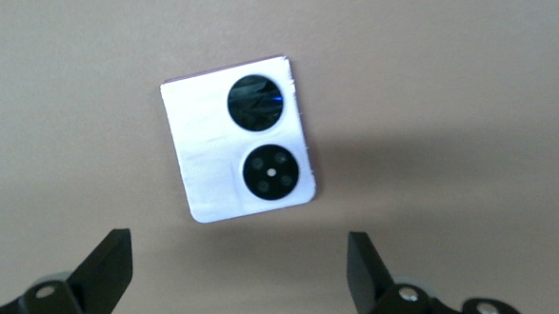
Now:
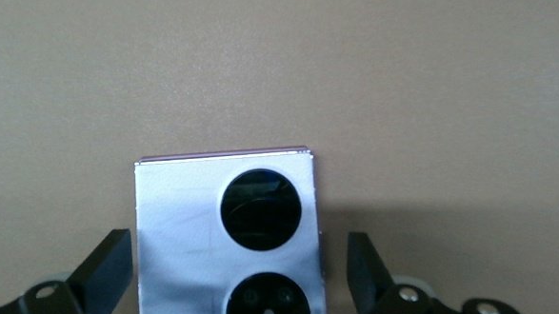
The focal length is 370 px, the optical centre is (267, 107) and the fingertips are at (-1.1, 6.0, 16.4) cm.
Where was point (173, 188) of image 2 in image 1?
[192, 98]
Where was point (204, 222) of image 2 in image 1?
[217, 118]
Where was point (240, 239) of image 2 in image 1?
[244, 125]
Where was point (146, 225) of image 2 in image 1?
[177, 127]
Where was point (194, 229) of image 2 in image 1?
[211, 124]
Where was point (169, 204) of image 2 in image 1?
[190, 109]
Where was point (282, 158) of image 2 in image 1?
[266, 64]
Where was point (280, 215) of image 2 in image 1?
[269, 105]
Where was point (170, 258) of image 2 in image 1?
[198, 146]
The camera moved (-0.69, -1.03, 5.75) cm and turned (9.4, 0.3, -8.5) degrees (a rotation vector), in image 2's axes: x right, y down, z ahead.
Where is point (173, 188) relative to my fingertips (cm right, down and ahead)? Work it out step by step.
Match in image 1: (192, 98)
Lens distortion: small
Corrected for the turn = (192, 98) rotated by (-9.4, -0.3, 8.5) degrees = (187, 148)
Disparity in y = 148 - 188 = -40 px
Pixels from centre = 148 - 107 = 41 px
Depth = (focal length * move down - pixels from centre * move ahead) / disparity = (370 * (-1.03) - 41 * 5.75) / (-40) = (-381.1 - 235.75) / (-40) = -616.85 / (-40) = 15.4 cm
Right of the camera = (x - centre x) * depth / focal length = (173 - 267) * 15.4 / 370 = -3.9 cm
Down from the camera = (y - centre y) * depth / focal length = (188 - 107) * 15.4 / 370 = 3.4 cm
From the fingertips = (right, down, depth) - fingertips = (-3.9, 3.4, 15.4) - (-1.1, 6.0, 16.4) = (-2.8, -2.6, -1.0) cm
Would closing now pinch that exact spot? no
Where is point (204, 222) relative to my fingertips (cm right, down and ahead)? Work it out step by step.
Match in image 1: (217, 118)
Lens distortion: small
Corrected for the turn = (217, 118) rotated by (-9.4, -0.3, 8.5) degrees = (209, 172)
Disparity in y = 172 - 222 = -50 px
Pixels from centre = 172 - 107 = 65 px
Depth = (focal length * move down - pixels from centre * move ahead) / disparity = (370 * (-1.03) - 65 * 5.75) / (-50) = (-381.1 - 373.75) / (-50) = -754.85 / (-50) = 15.1 cm
Right of the camera = (x - centre x) * depth / focal length = (204 - 267) * 15.1 / 370 = -2.6 cm
Down from the camera = (y - centre y) * depth / focal length = (222 - 107) * 15.1 / 370 = 4.7 cm
From the fingertips = (right, down, depth) - fingertips = (-2.6, 4.7, 15.1) - (-1.1, 6.0, 16.4) = (-1.5, -1.3, -1.3) cm
Would closing now pinch that exact spot? maybe
